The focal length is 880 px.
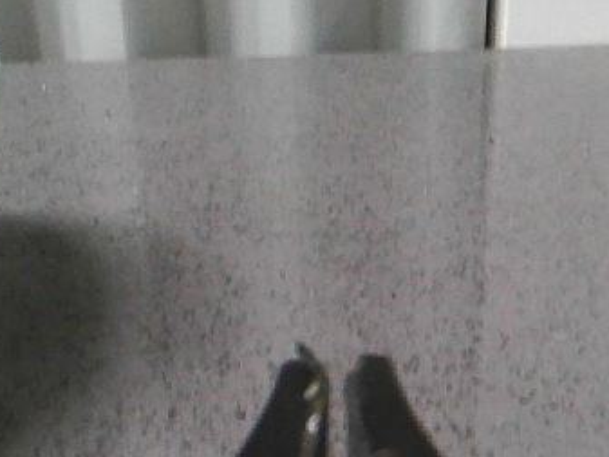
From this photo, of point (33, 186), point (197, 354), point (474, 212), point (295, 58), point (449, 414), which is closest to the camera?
point (449, 414)

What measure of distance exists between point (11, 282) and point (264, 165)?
0.496 feet

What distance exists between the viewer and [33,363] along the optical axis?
0.296 m

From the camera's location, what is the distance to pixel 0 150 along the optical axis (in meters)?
0.480

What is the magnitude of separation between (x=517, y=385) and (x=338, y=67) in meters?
0.382

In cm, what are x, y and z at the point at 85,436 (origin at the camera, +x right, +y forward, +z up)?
(-6.3, 26.2, -6.0)

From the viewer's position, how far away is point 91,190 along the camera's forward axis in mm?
426

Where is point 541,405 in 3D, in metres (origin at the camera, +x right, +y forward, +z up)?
(0.071, 0.269, -0.053)

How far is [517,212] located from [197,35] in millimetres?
364

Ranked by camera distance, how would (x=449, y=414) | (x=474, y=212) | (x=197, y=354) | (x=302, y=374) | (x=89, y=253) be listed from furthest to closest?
(x=474, y=212)
(x=89, y=253)
(x=197, y=354)
(x=449, y=414)
(x=302, y=374)

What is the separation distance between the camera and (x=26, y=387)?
284mm

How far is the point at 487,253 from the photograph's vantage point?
35.9 centimetres

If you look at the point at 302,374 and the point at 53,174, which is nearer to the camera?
the point at 302,374

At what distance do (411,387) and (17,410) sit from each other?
0.120 metres

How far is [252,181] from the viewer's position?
43.4cm

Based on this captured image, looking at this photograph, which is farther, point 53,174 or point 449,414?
point 53,174

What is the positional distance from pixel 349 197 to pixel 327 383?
312 mm

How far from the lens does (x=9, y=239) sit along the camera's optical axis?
1.250ft

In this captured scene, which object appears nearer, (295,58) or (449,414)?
(449,414)

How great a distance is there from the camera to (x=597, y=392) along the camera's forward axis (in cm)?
27.4

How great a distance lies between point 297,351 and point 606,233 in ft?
0.509

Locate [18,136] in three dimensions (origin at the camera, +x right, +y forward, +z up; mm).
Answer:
(-160, 501, 52)

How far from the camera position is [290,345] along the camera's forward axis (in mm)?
301
